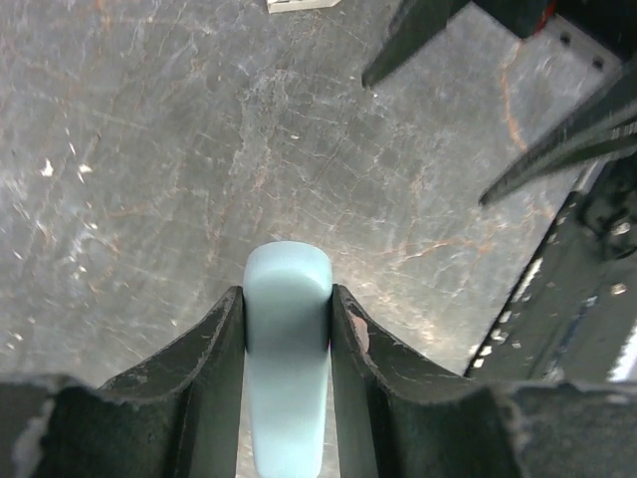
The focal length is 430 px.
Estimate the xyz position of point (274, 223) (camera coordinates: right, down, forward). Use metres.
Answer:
(-0.035, -0.012, 0.331)

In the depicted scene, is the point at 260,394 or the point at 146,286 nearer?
the point at 260,394

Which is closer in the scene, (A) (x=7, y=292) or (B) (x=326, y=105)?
(A) (x=7, y=292)

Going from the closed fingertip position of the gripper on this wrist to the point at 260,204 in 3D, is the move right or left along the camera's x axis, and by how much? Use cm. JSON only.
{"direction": "left", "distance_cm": 3.4}

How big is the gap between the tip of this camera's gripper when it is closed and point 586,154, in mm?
150

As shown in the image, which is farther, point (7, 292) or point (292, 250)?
point (7, 292)

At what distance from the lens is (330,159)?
34.8 cm

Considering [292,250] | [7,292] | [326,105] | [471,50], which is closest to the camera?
[292,250]

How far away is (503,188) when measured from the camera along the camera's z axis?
0.197m

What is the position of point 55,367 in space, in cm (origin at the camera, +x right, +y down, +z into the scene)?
(-18.1, 8.9, 28.3)

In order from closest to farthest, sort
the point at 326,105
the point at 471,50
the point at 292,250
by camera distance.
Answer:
the point at 292,250 → the point at 326,105 → the point at 471,50

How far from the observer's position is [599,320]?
1.283 ft

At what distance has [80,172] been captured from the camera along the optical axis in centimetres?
30.0

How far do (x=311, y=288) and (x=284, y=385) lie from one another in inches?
1.56

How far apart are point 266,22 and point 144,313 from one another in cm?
24.7

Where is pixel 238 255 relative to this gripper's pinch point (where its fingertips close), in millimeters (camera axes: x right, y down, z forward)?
(-50, -7, 173)

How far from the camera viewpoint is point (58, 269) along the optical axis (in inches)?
11.41

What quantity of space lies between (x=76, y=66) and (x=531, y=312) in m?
0.415

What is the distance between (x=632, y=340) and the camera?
15.66 inches

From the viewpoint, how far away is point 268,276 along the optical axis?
129mm

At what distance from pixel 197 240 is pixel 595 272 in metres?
0.347

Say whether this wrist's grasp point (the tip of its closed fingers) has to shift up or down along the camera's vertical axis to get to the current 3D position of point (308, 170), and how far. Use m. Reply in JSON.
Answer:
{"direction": "up", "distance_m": 0.073}

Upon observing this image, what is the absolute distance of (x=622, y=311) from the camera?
1.306 feet

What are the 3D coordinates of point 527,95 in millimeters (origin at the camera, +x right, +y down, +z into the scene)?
(189, -131, 400)

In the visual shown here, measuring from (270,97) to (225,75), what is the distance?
39mm

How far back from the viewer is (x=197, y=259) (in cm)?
31.4

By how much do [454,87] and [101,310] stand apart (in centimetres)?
33.9
